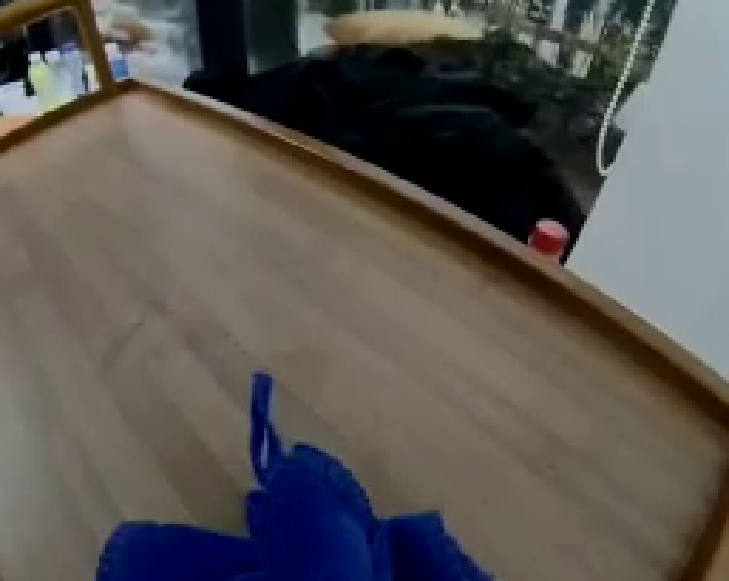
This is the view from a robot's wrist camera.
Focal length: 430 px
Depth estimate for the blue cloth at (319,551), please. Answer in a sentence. The estimated depth of the blue cloth at (319,551) from the camera is 86 mm.
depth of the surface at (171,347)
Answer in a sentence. The camera depth at the surface at (171,347) is 184 mm.
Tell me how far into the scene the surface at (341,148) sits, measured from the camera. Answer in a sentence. From the lens, the surface at (341,148) is about 464 mm away.
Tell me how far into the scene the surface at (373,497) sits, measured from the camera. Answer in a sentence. Relative to the camera, the surface at (373,497) sits at a depth of 134 mm.
